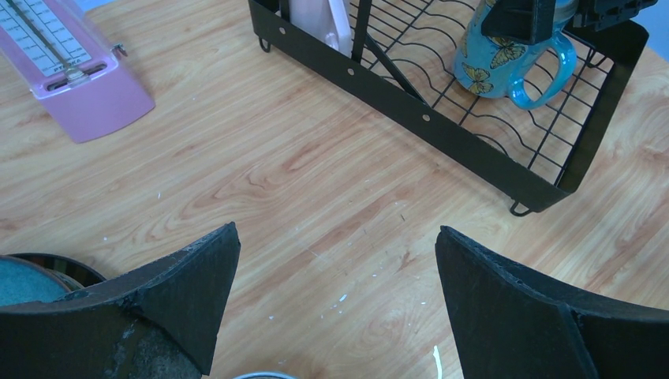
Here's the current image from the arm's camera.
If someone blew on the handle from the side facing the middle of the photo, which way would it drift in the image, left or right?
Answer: right
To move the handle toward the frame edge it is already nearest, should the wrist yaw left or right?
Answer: left
